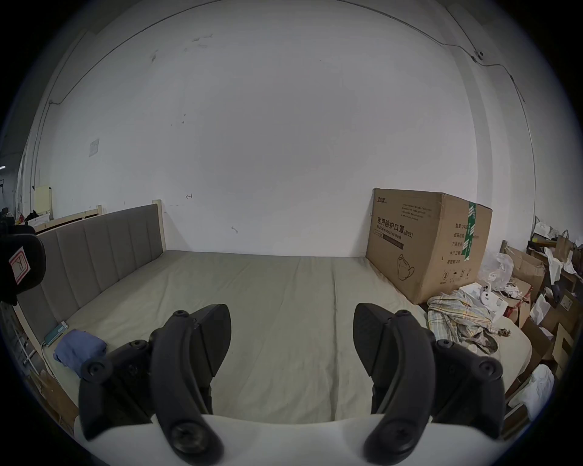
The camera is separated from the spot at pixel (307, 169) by 102.2 centimeters.
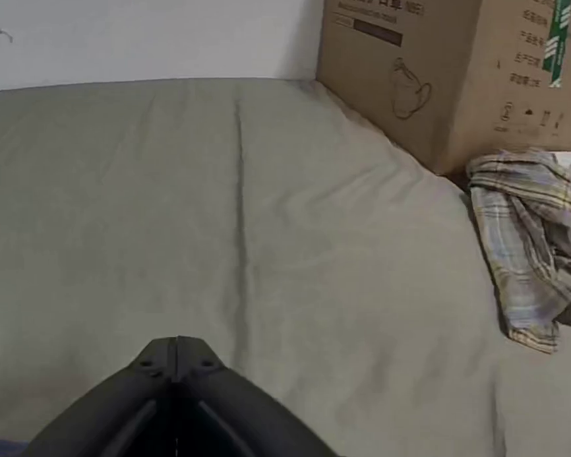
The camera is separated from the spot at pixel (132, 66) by 90.5 centimeters.
